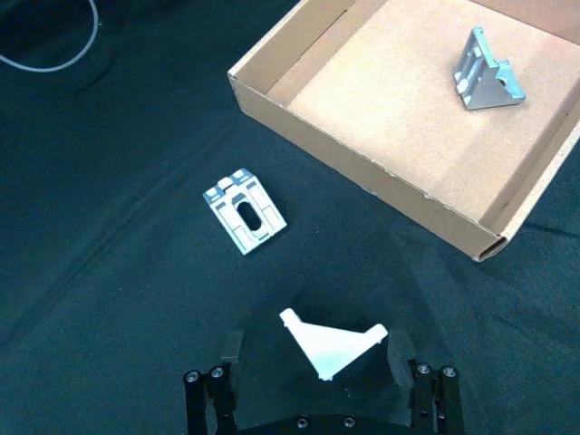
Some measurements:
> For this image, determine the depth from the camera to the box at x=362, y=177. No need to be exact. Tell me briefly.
Approximately 23 centimetres.
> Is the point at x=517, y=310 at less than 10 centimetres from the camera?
no
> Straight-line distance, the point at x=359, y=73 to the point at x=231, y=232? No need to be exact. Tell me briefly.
Close to 16 centimetres.
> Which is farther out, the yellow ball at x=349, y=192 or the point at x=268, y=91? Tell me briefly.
I can't spot any yellow ball.
